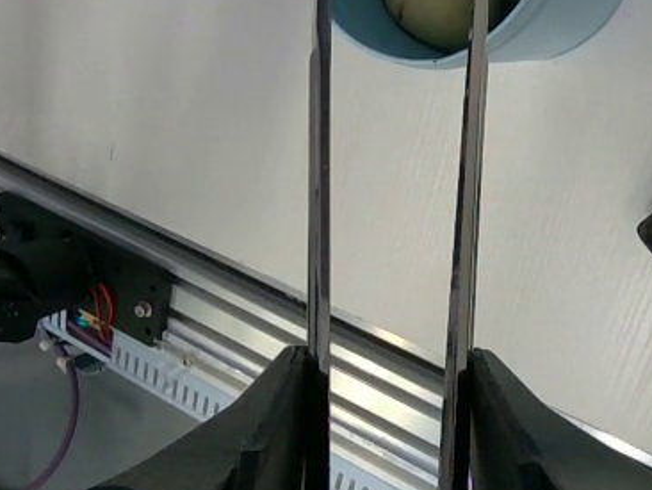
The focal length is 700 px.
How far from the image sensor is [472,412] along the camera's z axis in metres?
0.12

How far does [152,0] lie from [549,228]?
0.32m

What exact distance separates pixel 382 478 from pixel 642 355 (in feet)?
0.71

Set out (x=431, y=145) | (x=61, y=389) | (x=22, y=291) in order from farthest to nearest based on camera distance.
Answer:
1. (x=61, y=389)
2. (x=22, y=291)
3. (x=431, y=145)

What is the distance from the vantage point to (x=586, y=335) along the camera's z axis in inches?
15.81

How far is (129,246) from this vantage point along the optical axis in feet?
1.89

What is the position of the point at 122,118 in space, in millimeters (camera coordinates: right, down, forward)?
(-154, -96, 554)

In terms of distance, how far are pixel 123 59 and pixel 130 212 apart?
0.12 m

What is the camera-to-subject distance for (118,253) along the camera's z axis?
581 mm

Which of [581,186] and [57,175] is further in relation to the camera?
[57,175]

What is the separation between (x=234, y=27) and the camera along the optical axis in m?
0.48

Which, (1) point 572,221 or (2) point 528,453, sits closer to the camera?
(2) point 528,453

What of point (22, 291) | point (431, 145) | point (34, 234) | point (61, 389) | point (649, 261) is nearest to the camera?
point (649, 261)

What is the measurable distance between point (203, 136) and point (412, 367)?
8.76 inches

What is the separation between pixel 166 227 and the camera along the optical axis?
559mm

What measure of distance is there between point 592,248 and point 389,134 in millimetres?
142

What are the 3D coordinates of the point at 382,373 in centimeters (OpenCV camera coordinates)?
(4.0, 9.0, 48.7)

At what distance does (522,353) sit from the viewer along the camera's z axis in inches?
16.79

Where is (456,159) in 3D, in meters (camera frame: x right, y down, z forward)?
(0.080, -0.052, 0.419)

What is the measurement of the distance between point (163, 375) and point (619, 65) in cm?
43.2

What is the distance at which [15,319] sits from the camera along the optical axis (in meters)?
0.53

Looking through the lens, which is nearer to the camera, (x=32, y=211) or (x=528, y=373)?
(x=528, y=373)

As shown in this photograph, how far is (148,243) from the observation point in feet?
1.87
